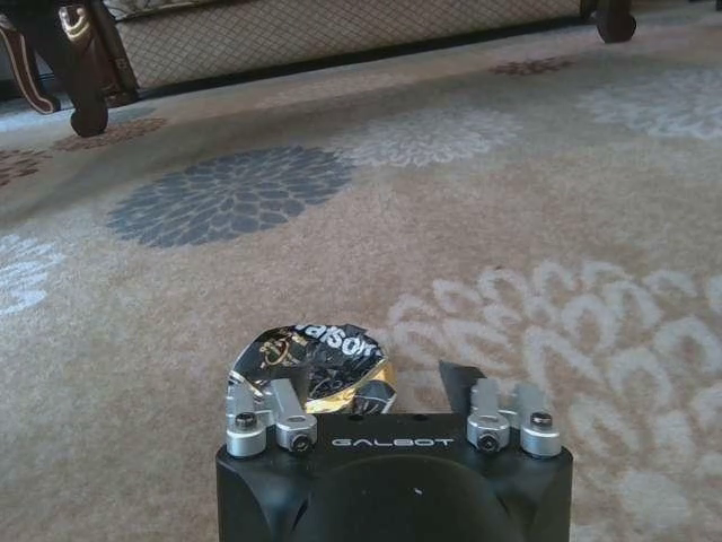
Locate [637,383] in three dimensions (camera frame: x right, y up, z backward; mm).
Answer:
(176, -68, -273)

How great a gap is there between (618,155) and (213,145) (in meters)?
0.737

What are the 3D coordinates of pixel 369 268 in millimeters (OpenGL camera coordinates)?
(14, 6, -431)

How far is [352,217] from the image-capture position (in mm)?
532

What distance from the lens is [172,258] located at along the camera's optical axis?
1.686ft

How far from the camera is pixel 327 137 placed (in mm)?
845

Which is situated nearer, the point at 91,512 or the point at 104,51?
the point at 91,512

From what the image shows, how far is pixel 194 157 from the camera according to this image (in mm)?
865

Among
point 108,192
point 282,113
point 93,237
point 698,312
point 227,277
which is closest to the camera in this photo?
point 698,312

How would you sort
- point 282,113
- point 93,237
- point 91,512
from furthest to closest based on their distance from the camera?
point 282,113 → point 93,237 → point 91,512

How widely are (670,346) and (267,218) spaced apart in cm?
44.1

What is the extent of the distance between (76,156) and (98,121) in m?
0.248

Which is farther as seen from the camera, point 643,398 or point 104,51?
point 104,51

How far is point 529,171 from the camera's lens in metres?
0.572

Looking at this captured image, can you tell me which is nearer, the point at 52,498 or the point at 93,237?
the point at 52,498

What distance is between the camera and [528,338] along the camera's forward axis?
0.320m

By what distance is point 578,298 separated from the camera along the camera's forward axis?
0.348 m

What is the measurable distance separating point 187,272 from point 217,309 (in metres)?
0.095

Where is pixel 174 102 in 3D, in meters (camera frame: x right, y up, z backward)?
(-0.612, 0.581, -1.486)

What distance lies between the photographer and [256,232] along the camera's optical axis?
1.761ft

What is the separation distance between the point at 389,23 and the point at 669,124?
1183 millimetres

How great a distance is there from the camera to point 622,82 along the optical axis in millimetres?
874

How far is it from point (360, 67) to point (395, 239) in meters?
1.306
